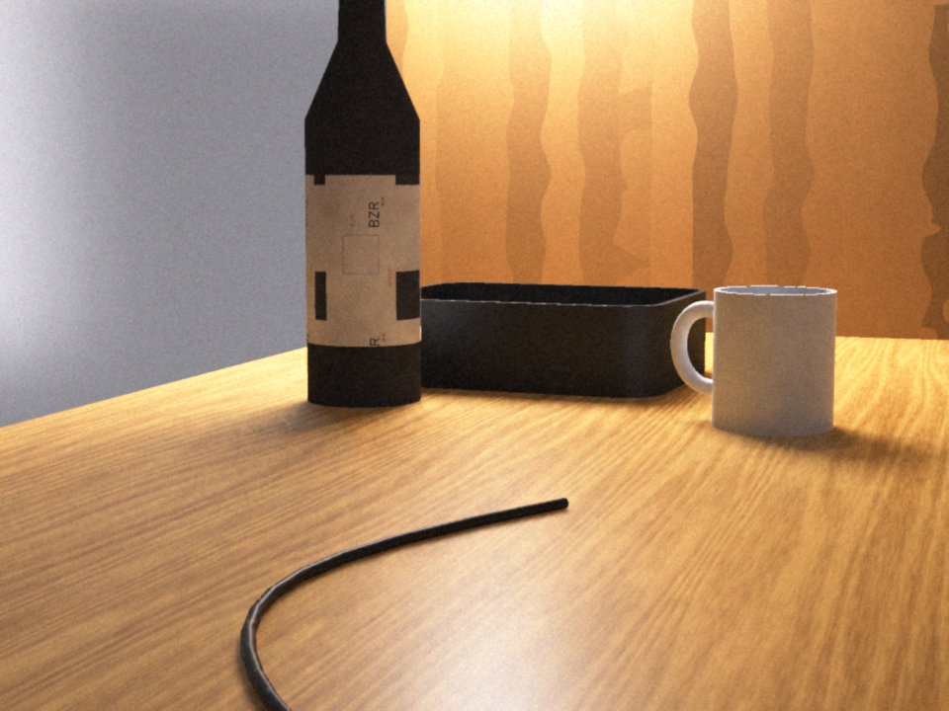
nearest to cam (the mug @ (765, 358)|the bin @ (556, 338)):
mug
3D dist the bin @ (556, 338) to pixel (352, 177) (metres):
0.183
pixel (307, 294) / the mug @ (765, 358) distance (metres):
0.310
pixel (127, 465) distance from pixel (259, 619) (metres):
0.321
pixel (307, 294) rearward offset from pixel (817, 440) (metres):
0.142
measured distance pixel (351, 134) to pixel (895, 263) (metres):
0.640
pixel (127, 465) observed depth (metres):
0.850
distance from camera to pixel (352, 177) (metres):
1.036
